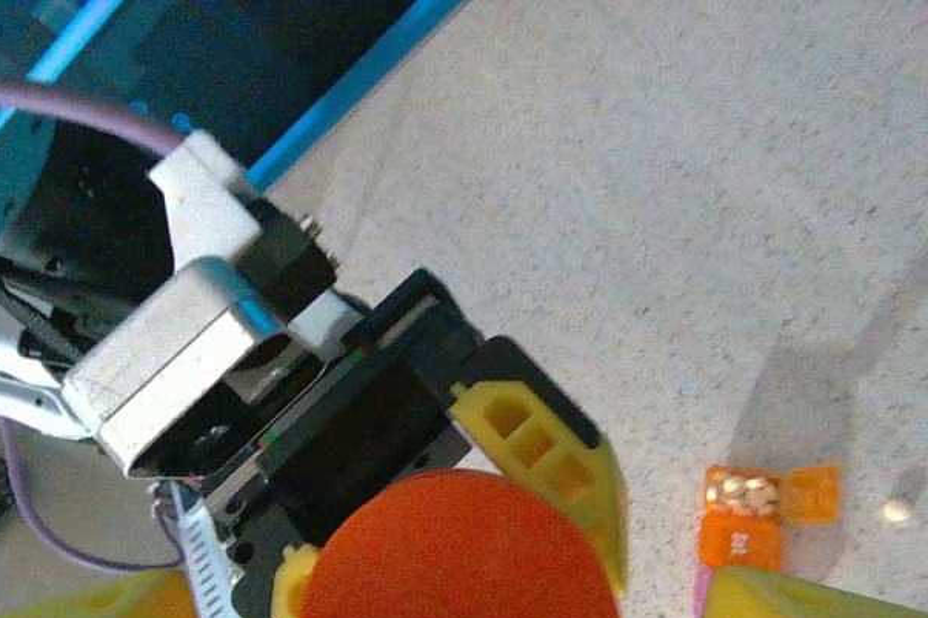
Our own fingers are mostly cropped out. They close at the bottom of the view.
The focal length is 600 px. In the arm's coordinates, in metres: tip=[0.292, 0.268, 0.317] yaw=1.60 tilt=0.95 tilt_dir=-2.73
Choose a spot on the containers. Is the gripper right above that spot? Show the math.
Containers: at (742, 540)
Spot straight below the gripper: (446, 598)
Error right in the image: about 0.032 m
Error up in the image: about 0.037 m
Image right, in the arm's axes = (cos(yaw), sin(yaw)) = (cos(1.60), sin(1.60)) = (-0.029, 1.000)
Image up, in the arm's axes = (-sin(yaw), cos(yaw)) = (-1.000, -0.029)
Move = error right * image right + error up * image up = 0.032 * (-0.029, 1.000) + 0.037 * (-1.000, -0.029) = (-0.038, 0.031) m
Target = tip + move = (0.292, 0.268) + (-0.038, 0.031) = (0.254, 0.299) m
Length of the move = sqrt((-0.038)^2 + 0.031^2) = 0.049 m
Lined up (within 0.02 m)? 0.049 >= 0.02, so no
